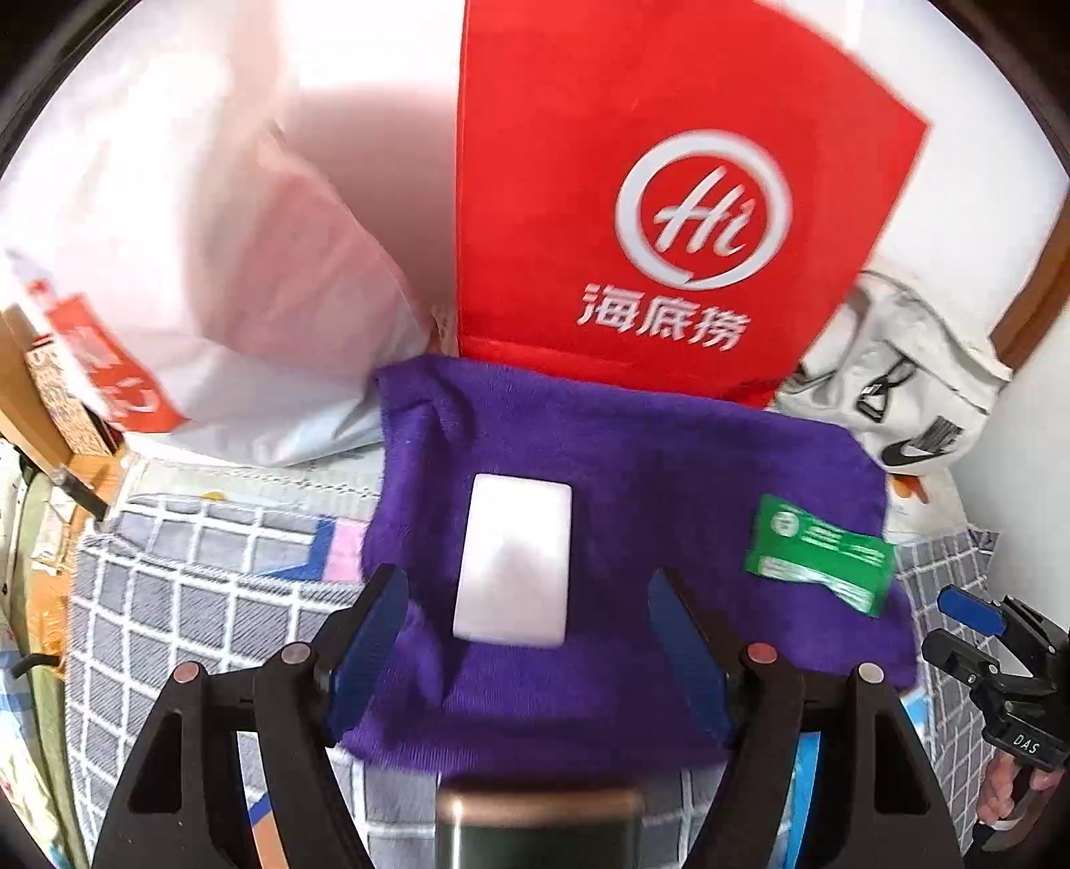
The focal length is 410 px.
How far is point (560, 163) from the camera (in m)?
0.14
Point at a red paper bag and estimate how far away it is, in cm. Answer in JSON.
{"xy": [669, 167], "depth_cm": 13.2}
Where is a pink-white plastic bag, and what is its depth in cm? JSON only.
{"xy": [234, 267], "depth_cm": 10.1}
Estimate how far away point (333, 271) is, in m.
0.15
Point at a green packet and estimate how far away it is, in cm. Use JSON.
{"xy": [822, 561], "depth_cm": 22.2}
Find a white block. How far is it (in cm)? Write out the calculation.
Position in the image: (514, 568)
Edge pixels: (462, 555), (568, 568)
Size in the image = sqrt((568 - 462)**2 + (568 - 555)**2) = 107 px
Physical size ~ 5.0 cm
Depth = focal length * physical size / size in the image = 410 * 5.0 / 107 = 19.2 cm
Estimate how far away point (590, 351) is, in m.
0.23
